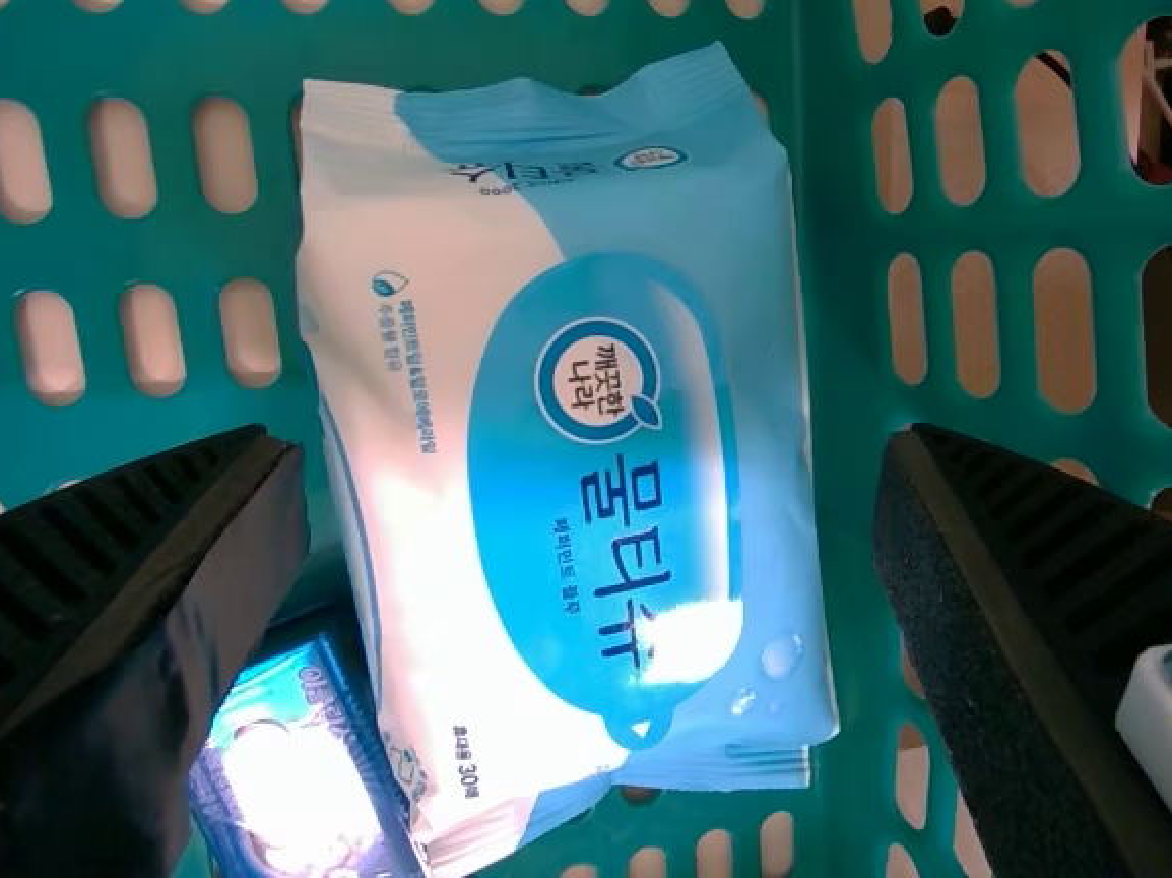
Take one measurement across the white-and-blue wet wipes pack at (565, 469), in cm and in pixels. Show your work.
Actual span ≈ 13.7 cm
Endpoints: (530, 82), (593, 779)
Span in the image = √((593 - 530)² + (779 - 82)²) = 700 px
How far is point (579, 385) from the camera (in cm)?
13.6
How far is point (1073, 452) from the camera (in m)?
0.125
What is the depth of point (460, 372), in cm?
13.2
